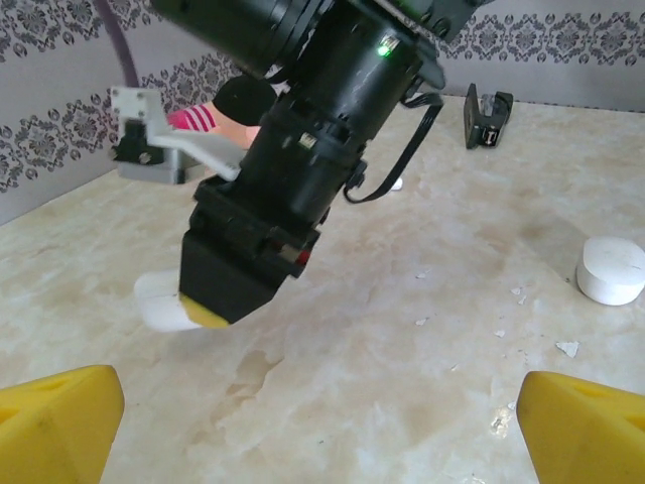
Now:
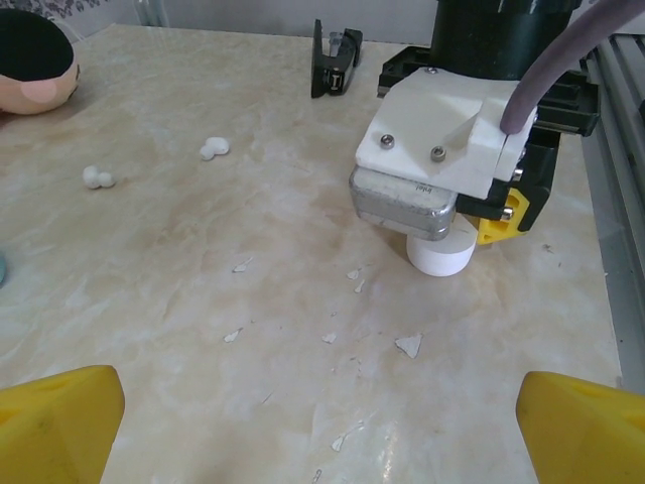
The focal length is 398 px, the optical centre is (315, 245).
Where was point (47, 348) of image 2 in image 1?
[287, 311]
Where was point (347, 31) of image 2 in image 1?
[498, 94]
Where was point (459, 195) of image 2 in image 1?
moved
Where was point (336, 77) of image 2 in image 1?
[491, 133]
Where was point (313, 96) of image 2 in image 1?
[468, 147]
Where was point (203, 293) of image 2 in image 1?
[394, 290]
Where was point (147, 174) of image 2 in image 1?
[338, 200]
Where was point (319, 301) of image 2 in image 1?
[489, 307]
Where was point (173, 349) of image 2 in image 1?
[378, 324]
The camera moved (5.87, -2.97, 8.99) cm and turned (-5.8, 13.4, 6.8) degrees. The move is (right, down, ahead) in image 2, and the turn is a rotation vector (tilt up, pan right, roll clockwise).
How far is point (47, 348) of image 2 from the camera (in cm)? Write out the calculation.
Match in image 1: (287, 311)
Lens distortion: small
Without the rotation = (287, 311) rotated by (5.8, -13.4, -6.8) degrees = (197, 281)
Shift in x = 197 - 47 = 150 px
Pixels from centre = 197 - 315 = -118 px
Depth = (focal length * move right - pixels from centre * move ahead) / shift = (398 * 5.87 - (-118) * 8.99) / 150 = (2336.26 - (-1060.82)) / 150 = 3397.08 / 150 = 22.6 cm
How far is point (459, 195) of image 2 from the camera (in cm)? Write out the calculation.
Match in image 1: it moved, so can't triangulate
Depth by eye: about 14.6 cm
